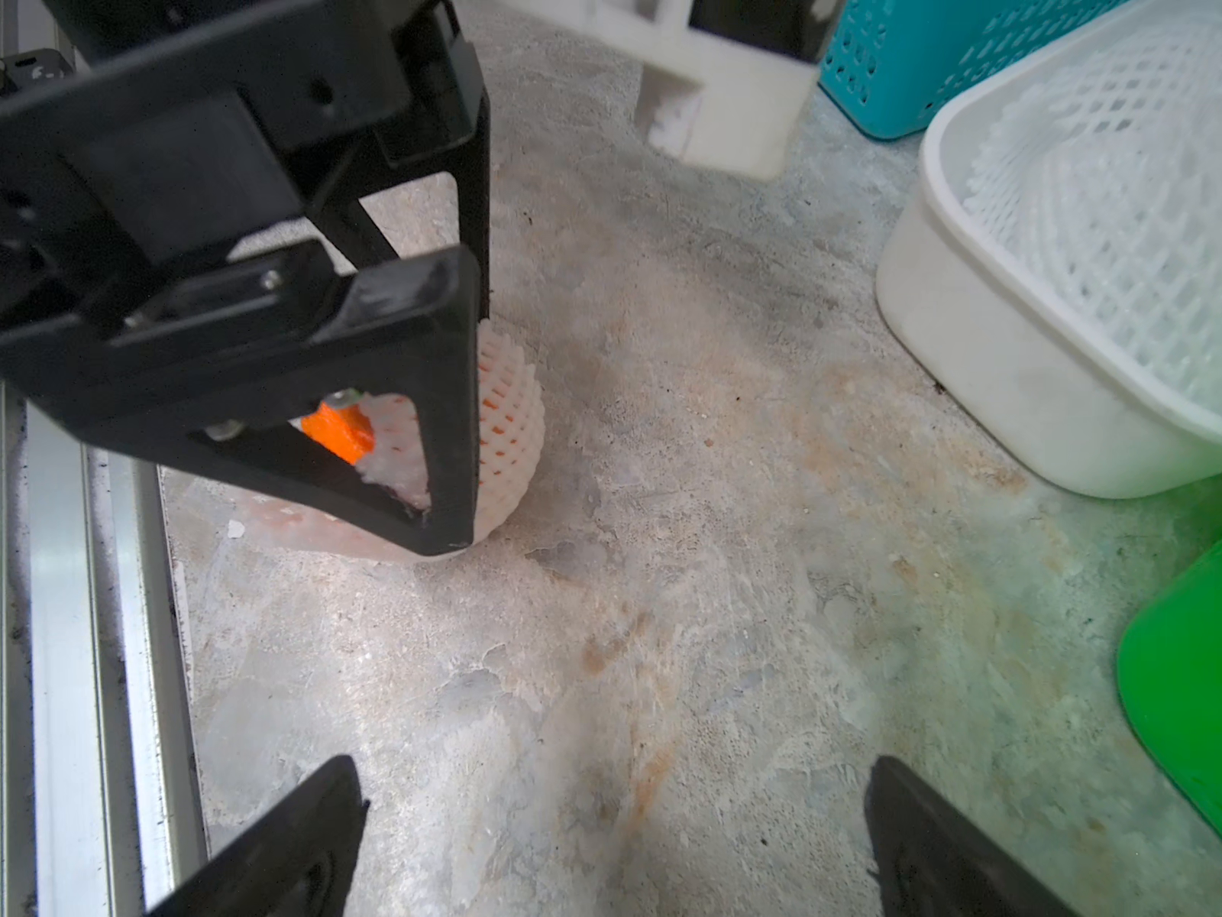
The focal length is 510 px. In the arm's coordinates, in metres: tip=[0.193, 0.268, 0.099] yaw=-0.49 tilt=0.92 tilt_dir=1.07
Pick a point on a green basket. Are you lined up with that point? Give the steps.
Green basket: pixel (1200, 701)
Spot straight below the gripper: (600, 768)
Offset right in the image ≈ 0.174 m
Offset up in the image ≈ 0.019 m
Image right, in the arm's axes = (cos(yaw), sin(yaw)) = (cos(-0.49), sin(-0.49)) = (0.882, -0.471)
Image up, in the arm's axes = (-sin(yaw), cos(yaw)) = (0.471, 0.882)
Move = offset right × image right + offset up × image up = 0.174 × (0.882, -0.471) + 0.019 × (0.471, 0.882) = (0.162, -0.065) m
New position = tip + move = (0.193, 0.268) + (0.162, -0.065) = (0.355, 0.203) m
Distance to move = √(0.162² + (-0.065)²) = 0.175 m
Lined up (within 0.02 m)? 0.175 ≥ 0.02, so no
